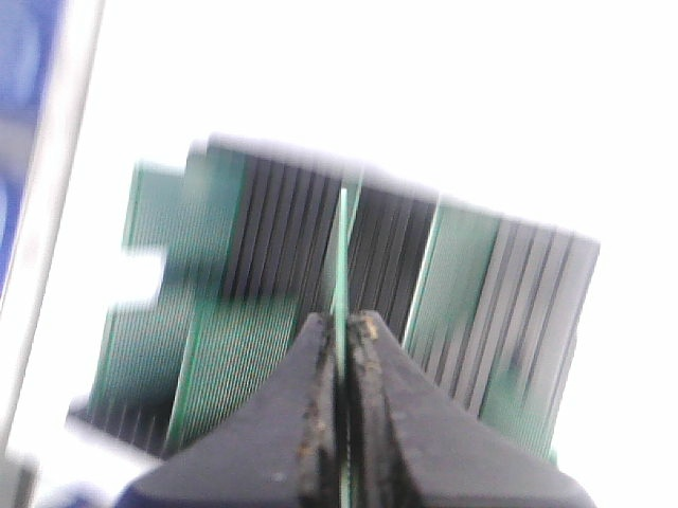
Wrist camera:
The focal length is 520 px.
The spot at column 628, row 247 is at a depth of 30.4 cm.
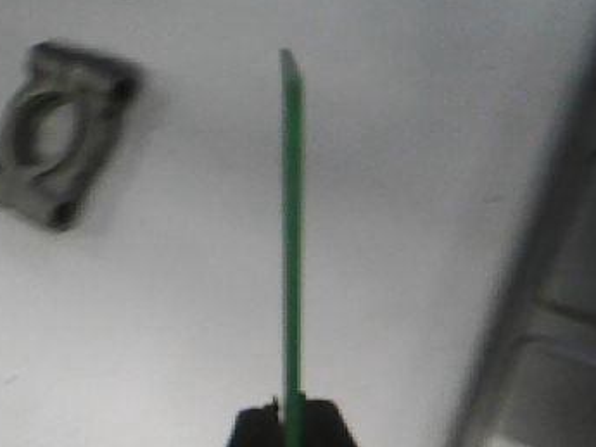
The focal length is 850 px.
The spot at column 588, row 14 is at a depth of 21.1 cm.
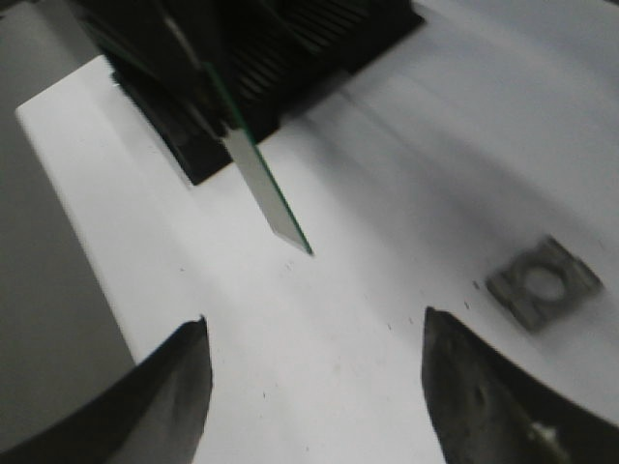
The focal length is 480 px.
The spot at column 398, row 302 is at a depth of 31.7 cm.
